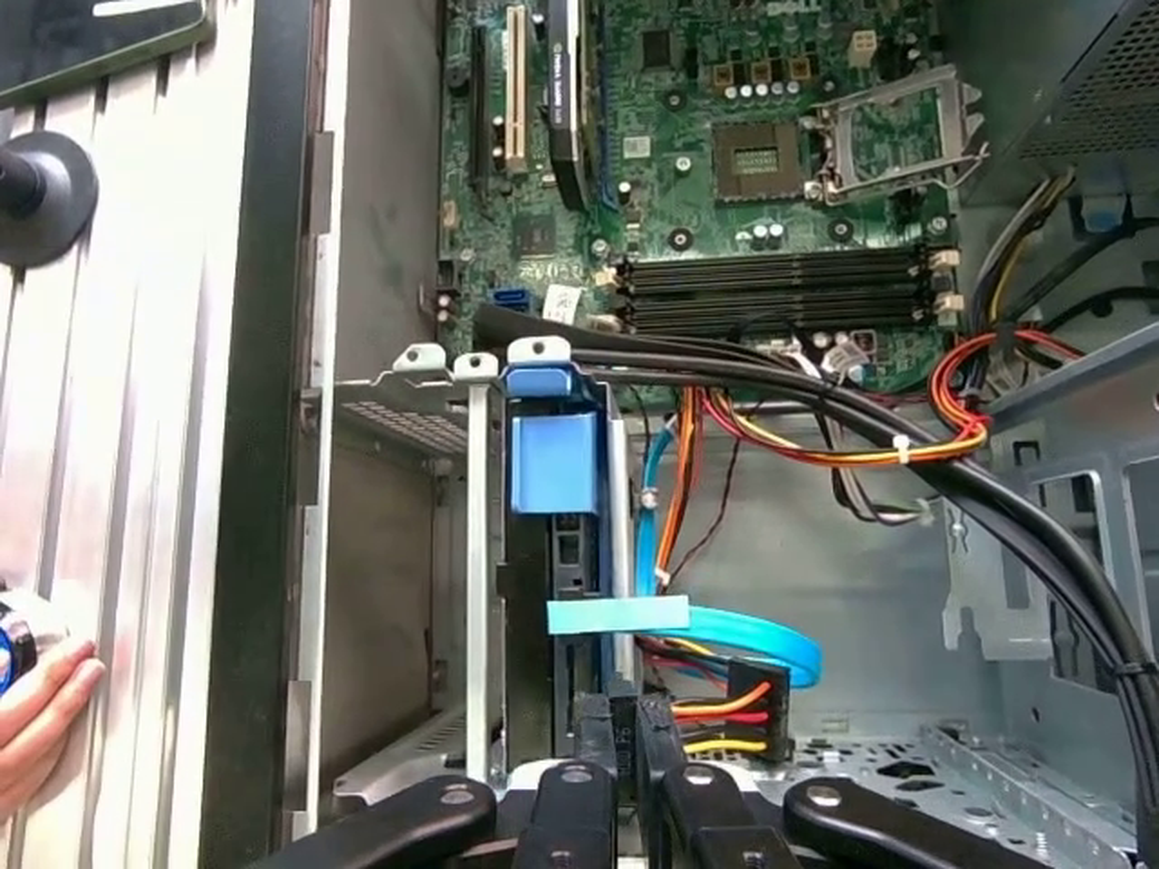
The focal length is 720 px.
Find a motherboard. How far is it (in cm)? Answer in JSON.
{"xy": [734, 171], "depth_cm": 34.7}
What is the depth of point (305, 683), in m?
0.182
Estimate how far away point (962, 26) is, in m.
0.324
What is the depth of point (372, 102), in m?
0.295
